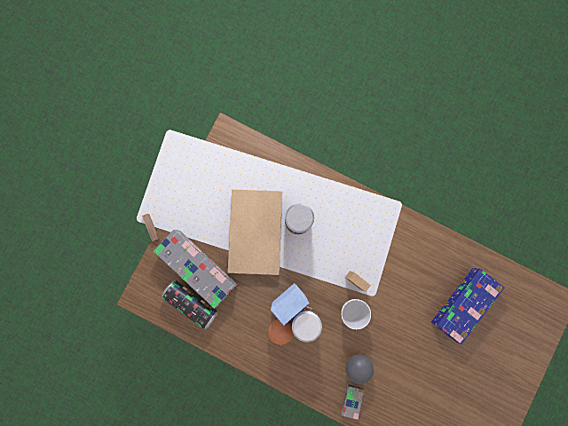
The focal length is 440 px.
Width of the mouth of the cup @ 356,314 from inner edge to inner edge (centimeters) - 6.5 centimetres
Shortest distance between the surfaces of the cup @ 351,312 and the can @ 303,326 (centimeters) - 5.1 centimetres
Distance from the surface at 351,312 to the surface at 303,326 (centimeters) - 17.2 centimetres
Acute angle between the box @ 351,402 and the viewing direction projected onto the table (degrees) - 14 degrees
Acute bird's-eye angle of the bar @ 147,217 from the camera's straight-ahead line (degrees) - 22 degrees
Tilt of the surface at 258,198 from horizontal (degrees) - 0 degrees
